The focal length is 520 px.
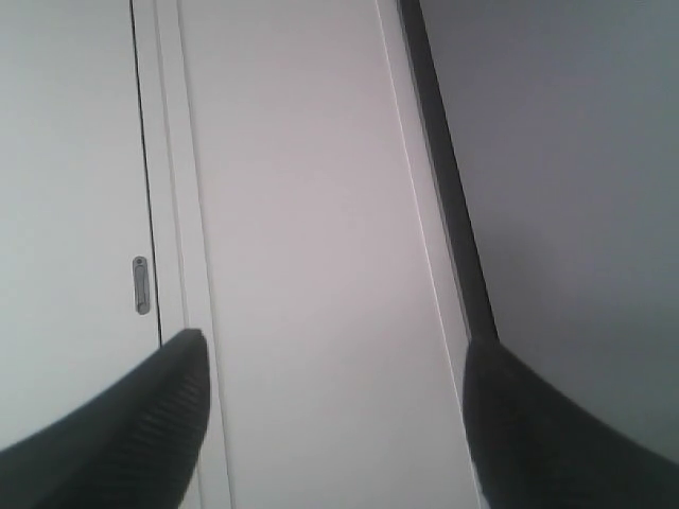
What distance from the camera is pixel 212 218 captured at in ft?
2.678

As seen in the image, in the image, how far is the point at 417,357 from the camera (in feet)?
2.983

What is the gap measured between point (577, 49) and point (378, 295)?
47.6 centimetres

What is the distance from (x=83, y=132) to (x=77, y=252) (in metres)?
0.173

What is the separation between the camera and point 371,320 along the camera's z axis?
88.9 cm

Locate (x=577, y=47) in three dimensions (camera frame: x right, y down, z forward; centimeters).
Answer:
(31.4, -24.5, 69.3)

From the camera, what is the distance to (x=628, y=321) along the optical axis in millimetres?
661

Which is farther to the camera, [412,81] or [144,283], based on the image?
[412,81]

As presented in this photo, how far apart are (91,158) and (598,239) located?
2.292 feet

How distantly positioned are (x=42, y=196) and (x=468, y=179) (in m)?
0.666

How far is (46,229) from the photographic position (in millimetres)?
700

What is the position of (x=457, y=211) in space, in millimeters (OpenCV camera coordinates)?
(222, -42, 972)

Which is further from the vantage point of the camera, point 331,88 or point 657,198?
point 331,88

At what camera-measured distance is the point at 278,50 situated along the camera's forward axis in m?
0.920

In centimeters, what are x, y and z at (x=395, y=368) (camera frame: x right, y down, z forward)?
(9.7, 22.8, 88.9)

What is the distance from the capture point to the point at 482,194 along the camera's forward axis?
0.897 meters

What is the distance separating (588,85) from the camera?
2.239ft

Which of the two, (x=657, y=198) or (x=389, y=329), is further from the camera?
(x=389, y=329)

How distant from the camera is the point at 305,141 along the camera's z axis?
90.8cm

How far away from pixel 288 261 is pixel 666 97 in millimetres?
557

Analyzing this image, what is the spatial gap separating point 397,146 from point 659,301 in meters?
0.510
